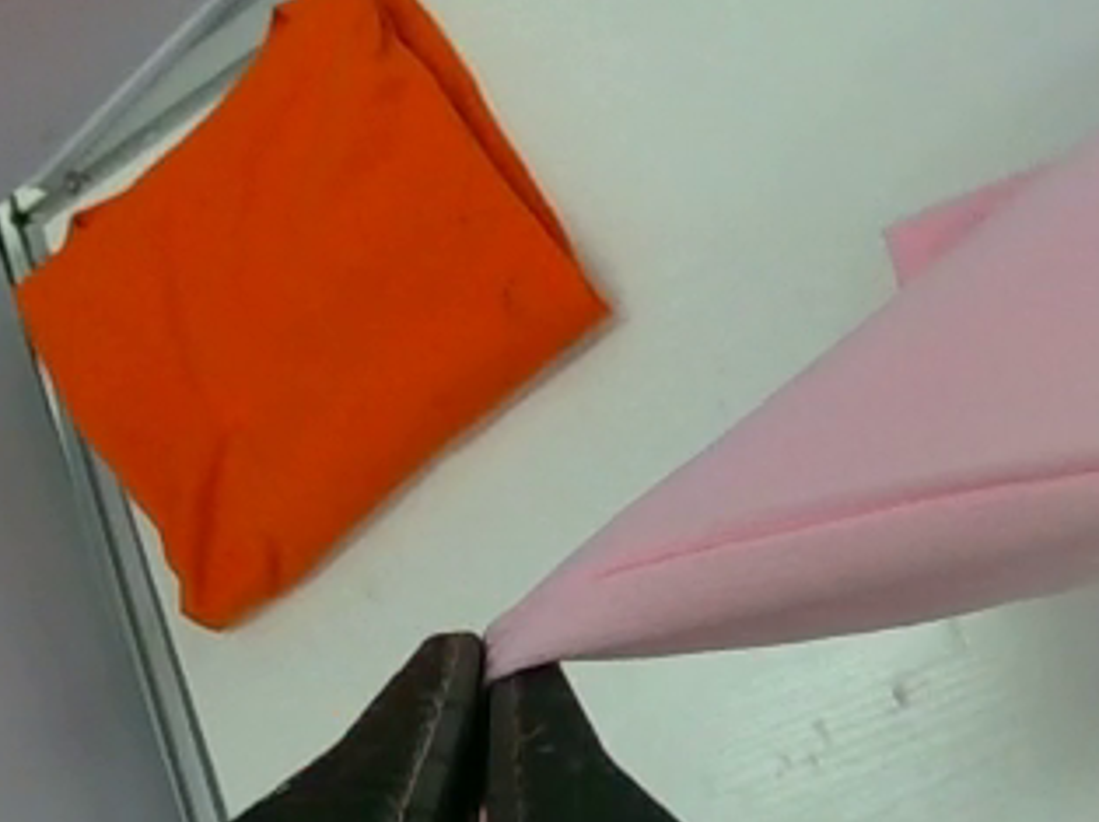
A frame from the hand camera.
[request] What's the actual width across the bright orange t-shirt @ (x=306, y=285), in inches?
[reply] Approximately 8.7 inches
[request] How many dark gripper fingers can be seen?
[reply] There are two dark gripper fingers.
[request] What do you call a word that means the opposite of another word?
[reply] An antonym
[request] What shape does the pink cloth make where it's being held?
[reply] It narrows to a point where it's pinched.
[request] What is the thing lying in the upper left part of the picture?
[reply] A folded orange garment
